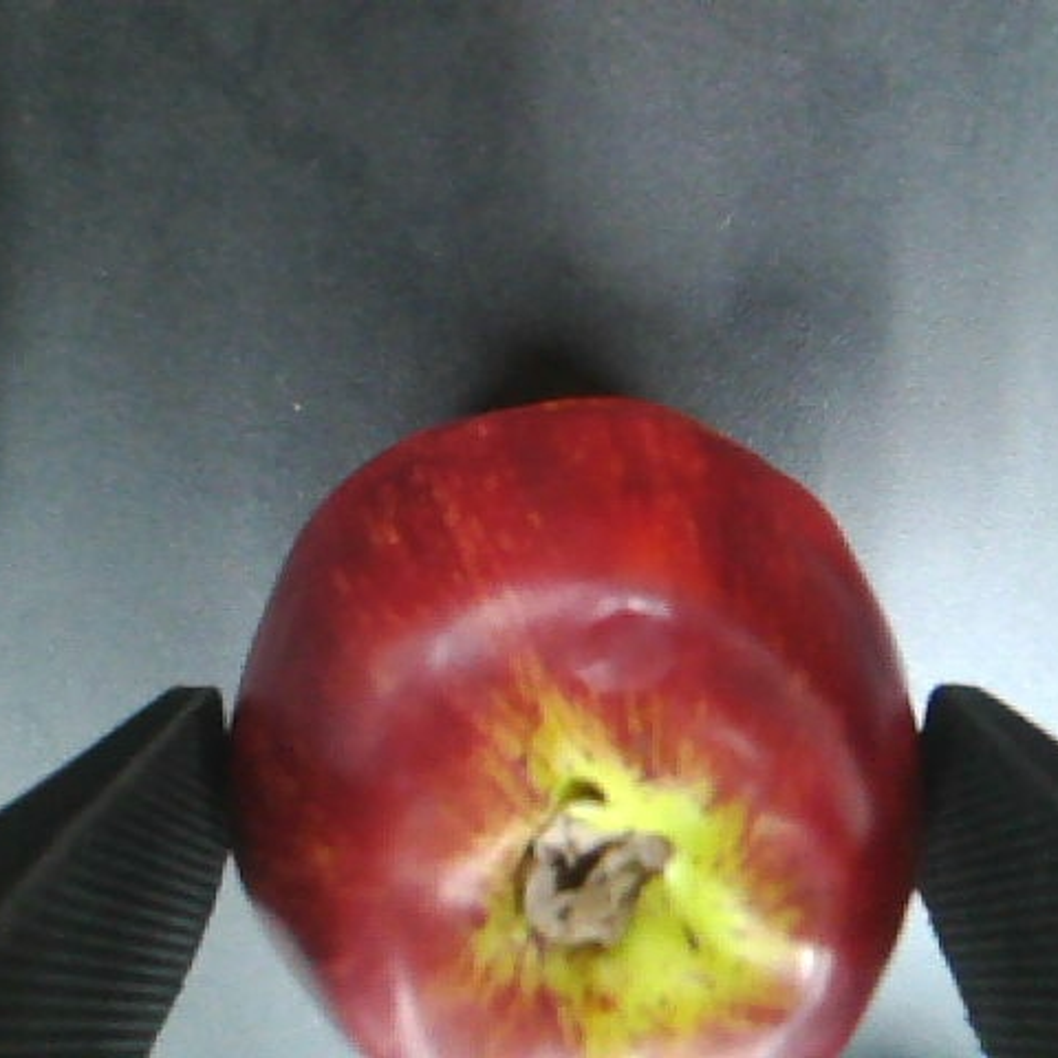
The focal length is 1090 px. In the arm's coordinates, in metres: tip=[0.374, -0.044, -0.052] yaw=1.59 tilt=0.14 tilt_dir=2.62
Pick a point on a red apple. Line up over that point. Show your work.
Red apple: pixel (578, 765)
Spot straight below the gripper: (588, 772)
Error right in the picture: about -0.003 m
Error up in the picture: about 0.011 m
Picture right, in the arm's axes = (cos(yaw), sin(yaw)) = (cos(1.59), sin(1.59)) = (-0.019, 1.000)
Picture up, in the arm's axes = (-sin(yaw), cos(yaw)) = (-1.000, -0.019)
Move = error right * picture right + error up * picture up = -0.003 * (-0.019, 1.000) + 0.011 * (-1.000, -0.019) = (-0.011, -0.003) m
Goal = tip + move = (0.374, -0.044) + (-0.011, -0.003) = (0.363, -0.047) m
Length of the move = sqrt((-0.011)^2 + (-0.003)^2) = 0.011 m
Lined up before the move (within 0.02 m)? 0.011 < 0.02, so yes
